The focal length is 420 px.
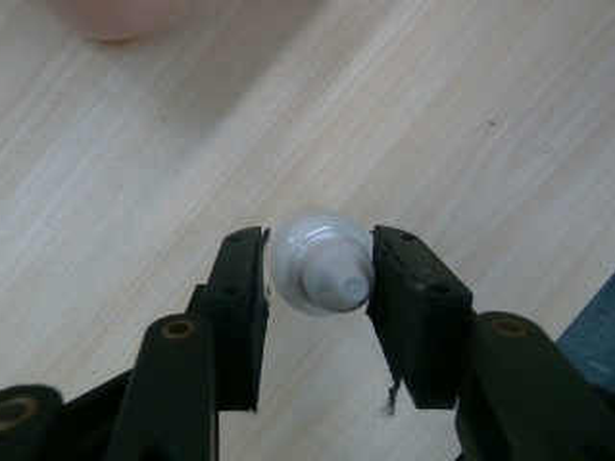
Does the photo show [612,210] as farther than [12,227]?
Yes

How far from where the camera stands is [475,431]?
0.203 feet

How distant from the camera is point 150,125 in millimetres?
159

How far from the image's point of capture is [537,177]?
18.0cm

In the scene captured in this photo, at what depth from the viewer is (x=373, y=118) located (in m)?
0.170

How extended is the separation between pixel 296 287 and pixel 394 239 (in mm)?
24

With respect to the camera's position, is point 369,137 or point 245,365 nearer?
point 245,365

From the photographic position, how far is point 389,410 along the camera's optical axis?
0.179m

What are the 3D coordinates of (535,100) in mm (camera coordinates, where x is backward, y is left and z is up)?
(-178, -94, 54)

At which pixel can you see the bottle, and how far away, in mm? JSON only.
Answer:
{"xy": [321, 264], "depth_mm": 87}

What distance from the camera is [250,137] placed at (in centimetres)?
16.4

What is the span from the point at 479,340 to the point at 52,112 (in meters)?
0.164

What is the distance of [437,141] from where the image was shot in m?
0.174

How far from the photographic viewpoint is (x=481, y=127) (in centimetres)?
17.6

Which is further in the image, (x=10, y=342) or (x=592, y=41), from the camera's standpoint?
(x=592, y=41)

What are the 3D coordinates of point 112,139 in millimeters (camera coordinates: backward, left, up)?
(-157, 76, 35)

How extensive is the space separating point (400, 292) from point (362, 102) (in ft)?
0.361

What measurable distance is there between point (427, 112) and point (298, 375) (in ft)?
0.395
